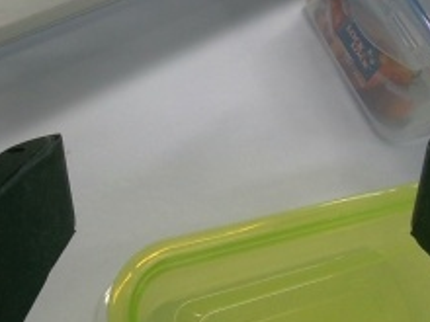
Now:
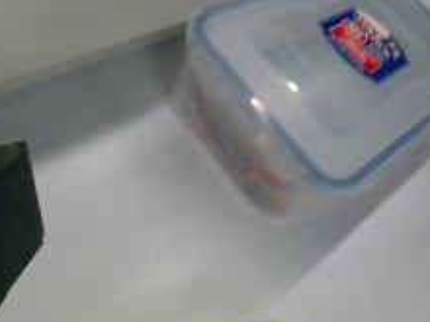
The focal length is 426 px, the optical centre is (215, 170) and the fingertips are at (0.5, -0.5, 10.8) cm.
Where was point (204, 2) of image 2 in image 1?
out of view
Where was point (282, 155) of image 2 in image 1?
[416, 37]
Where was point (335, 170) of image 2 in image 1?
out of view
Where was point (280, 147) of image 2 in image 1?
[415, 28]
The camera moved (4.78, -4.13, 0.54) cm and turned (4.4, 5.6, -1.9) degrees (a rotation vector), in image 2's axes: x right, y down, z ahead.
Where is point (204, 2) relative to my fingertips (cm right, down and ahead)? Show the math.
Match in image 1: out of view, so can't triangulate
Depth ≈ 31.1 cm
Right of the camera = (x − centre x) × depth / focal length = (204 − 215) × 31.1 / 426 = -0.8 cm
Down from the camera = (y − centre y) × depth / focal length = (2 − 170) × 31.1 / 426 = -12.3 cm
From the fingertips = (right, down, depth) − fingertips = (-0.8, -12.3, 31.1) − (0.5, -0.5, 10.8) = (-1.3, -11.8, 20.3) cm
Between the fingers? no
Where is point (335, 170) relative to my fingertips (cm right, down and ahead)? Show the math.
Match in image 1: out of view, so can't triangulate
Depth ≈ 20.3 cm
Right of the camera = (x − centre x) × depth / focal length = (335 − 215) × 20.3 / 426 = 5.7 cm
Down from the camera = (y − centre y) × depth / focal length = (170 − 170) × 20.3 / 426 = 0.0 cm
From the fingertips = (right, down, depth) − fingertips = (5.7, 0.0, 20.3) − (0.5, -0.5, 10.8) = (5.2, 0.5, 9.5) cm
Between the fingers? no
